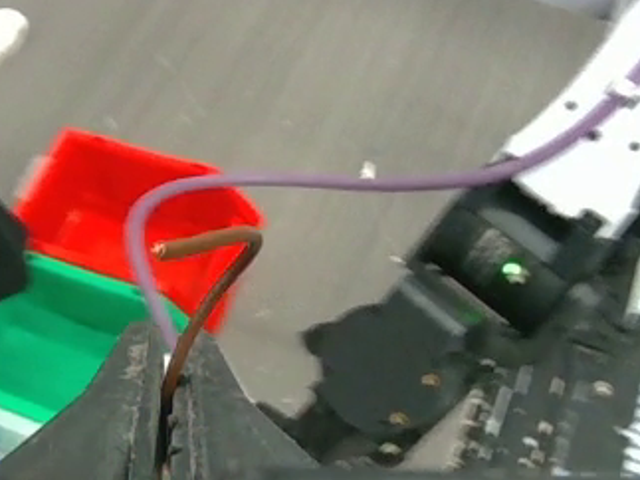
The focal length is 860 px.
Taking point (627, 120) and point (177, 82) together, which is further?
point (177, 82)

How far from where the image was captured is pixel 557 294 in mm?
426

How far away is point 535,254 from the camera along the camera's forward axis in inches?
16.69

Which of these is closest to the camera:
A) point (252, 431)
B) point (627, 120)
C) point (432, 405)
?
point (252, 431)

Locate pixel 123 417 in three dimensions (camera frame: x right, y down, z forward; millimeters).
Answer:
(-22, 20, 96)

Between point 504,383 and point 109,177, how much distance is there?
0.362 metres

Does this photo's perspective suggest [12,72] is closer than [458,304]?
No

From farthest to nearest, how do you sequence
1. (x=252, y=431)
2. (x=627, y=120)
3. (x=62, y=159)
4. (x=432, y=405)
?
(x=62, y=159)
(x=627, y=120)
(x=432, y=405)
(x=252, y=431)

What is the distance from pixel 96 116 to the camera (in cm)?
80.8

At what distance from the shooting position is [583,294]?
439 millimetres

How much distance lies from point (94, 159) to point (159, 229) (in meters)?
0.085

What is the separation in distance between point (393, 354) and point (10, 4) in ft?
2.231

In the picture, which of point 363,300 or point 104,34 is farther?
point 104,34

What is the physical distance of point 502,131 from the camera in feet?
2.741

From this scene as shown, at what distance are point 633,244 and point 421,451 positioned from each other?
0.238 metres

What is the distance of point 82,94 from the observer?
2.692ft

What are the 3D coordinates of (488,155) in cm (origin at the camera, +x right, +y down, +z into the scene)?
(14.9, -7.7, 81.9)

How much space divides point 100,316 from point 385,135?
12.67 inches

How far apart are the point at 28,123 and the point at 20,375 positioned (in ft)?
0.861

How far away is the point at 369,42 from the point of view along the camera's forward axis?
88.3 centimetres

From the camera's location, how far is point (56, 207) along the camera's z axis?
708 mm

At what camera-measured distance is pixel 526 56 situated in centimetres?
88.8

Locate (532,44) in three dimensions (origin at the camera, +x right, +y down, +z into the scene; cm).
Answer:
(20.6, -19.5, 89.8)
